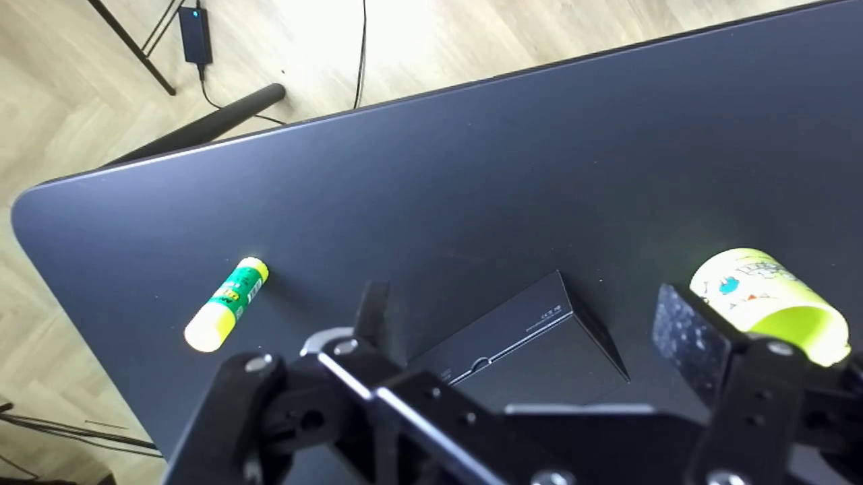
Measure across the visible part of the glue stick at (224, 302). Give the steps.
Real size: about 3.0 cm
Opposite edges: (213, 294), (241, 315)
Size in pixels = sqrt((241 - 213)^2 + (315 - 294)^2) = 35 px
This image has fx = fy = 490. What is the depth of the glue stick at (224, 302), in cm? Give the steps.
Depth = focal length * real size / size in pixels = 490 * 3.0 / 35 = 42.0 cm
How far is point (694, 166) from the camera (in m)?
0.443
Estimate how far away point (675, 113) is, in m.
0.422
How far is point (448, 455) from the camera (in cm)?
7.9
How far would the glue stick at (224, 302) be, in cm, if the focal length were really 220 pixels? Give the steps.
Depth = focal length * real size / size in pixels = 220 * 3.0 / 35 = 18.9 cm
